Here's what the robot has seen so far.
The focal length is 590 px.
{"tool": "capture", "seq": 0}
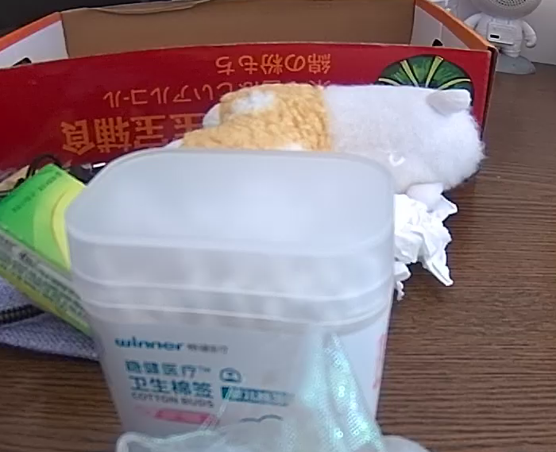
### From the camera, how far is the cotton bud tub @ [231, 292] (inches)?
The depth is 4 inches.

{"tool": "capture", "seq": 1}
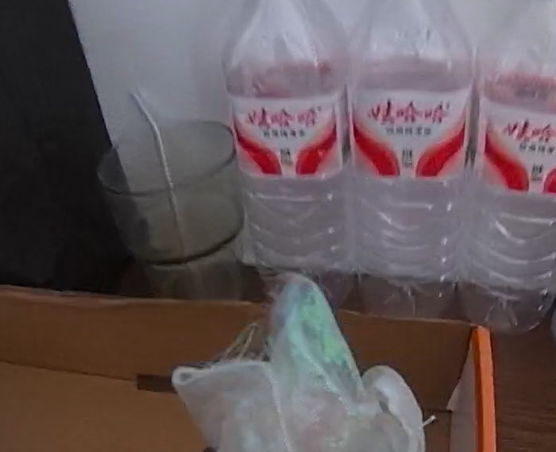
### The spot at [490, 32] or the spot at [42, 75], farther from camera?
The spot at [42, 75], I'd say.

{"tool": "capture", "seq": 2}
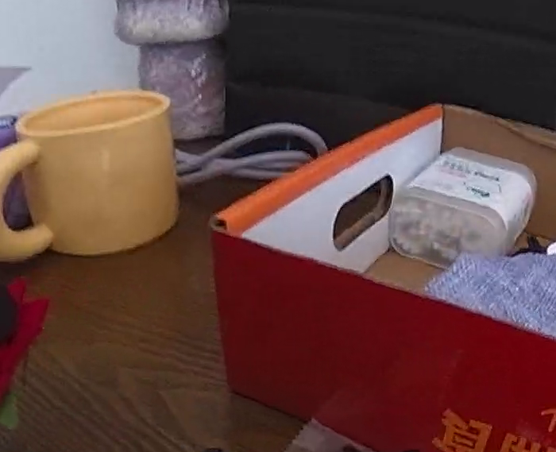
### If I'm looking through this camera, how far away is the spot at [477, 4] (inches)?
I'd say 13 inches.

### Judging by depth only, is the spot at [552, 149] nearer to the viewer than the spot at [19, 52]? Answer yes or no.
yes

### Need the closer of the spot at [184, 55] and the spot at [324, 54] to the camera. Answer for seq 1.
Closer: the spot at [324, 54]

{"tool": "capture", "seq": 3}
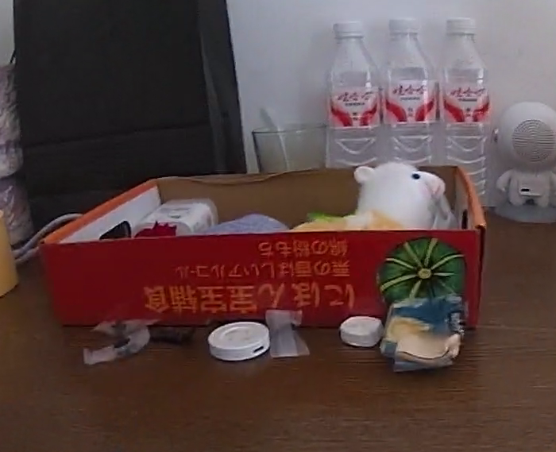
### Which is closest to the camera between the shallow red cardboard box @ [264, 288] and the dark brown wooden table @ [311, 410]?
the dark brown wooden table

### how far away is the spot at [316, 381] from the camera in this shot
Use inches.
Looks like 13 inches.

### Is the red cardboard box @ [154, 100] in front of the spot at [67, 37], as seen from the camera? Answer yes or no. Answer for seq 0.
yes

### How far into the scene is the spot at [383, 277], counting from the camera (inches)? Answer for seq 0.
4 inches or so.

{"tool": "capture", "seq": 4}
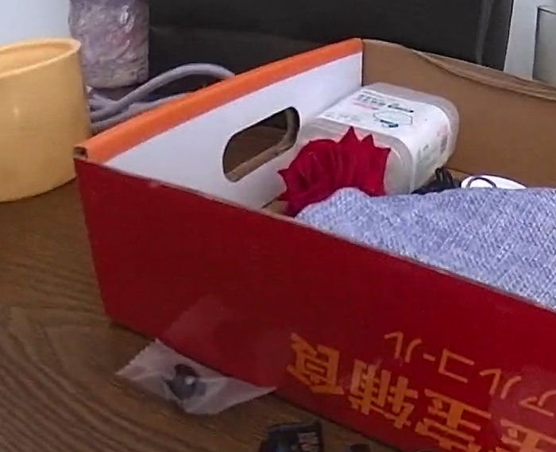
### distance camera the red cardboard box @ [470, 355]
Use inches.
I'd estimate 5 inches.

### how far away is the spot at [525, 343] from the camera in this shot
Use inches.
Looks like 5 inches.

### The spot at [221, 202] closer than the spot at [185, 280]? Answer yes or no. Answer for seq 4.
yes

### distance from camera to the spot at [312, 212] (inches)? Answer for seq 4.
8 inches.

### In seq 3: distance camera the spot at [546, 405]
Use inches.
Roughly 11 inches.

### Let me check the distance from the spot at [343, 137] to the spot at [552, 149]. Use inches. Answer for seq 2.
They're about 6 inches apart.

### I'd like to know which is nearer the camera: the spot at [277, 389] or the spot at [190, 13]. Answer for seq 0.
That's the spot at [277, 389].

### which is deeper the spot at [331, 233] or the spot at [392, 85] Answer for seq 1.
The spot at [331, 233] is further away.

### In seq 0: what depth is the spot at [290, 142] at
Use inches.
The depth is 9 inches.

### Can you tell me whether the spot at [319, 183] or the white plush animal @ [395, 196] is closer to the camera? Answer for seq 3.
Looks like the white plush animal @ [395, 196].

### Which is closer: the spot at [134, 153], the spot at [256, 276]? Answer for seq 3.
The spot at [256, 276] is nearer.

